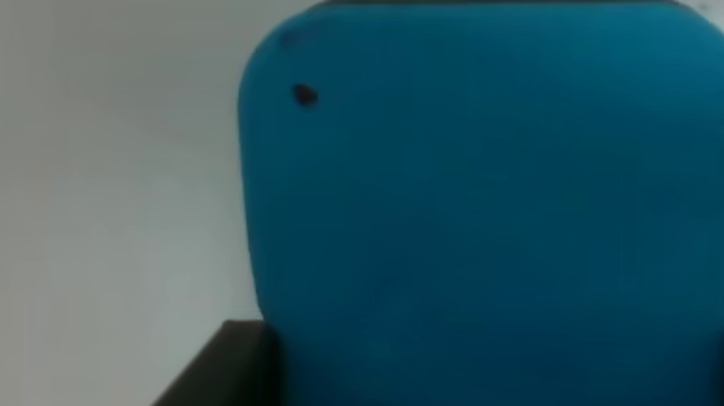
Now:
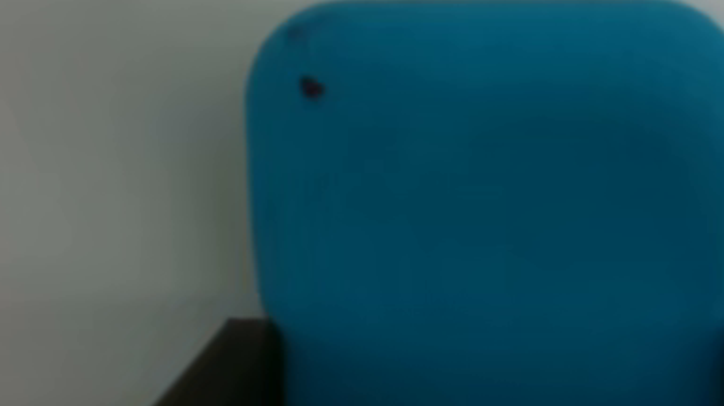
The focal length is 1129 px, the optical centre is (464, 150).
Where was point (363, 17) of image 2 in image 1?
moved
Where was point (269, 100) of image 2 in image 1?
moved
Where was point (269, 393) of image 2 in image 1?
on the gripper
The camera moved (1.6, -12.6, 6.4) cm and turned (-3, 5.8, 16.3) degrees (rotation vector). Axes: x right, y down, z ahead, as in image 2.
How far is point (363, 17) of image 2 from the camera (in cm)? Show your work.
In image 1: it moved, so can't triangulate
Depth by eye ≈ 11.0 cm
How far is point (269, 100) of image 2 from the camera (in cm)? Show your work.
In image 1: it moved, so can't triangulate
Depth by eye ≈ 11.0 cm
